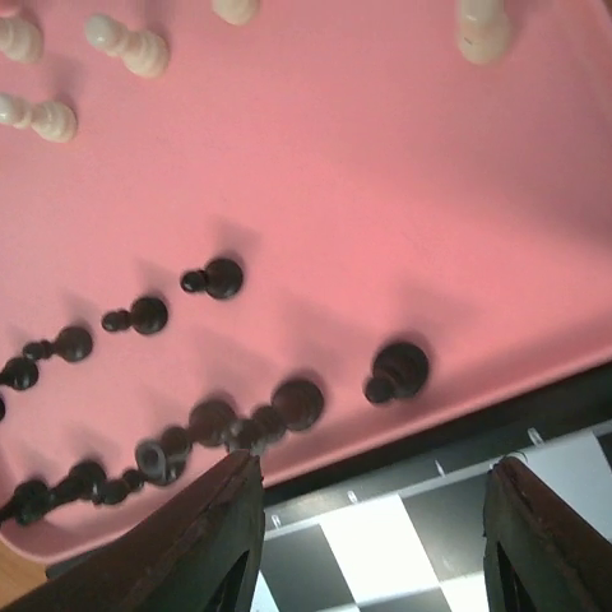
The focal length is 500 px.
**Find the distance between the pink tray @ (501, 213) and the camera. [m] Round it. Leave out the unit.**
0.15

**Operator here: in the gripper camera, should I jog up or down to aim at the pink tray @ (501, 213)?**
up

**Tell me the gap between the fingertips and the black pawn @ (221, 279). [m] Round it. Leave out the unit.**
0.11

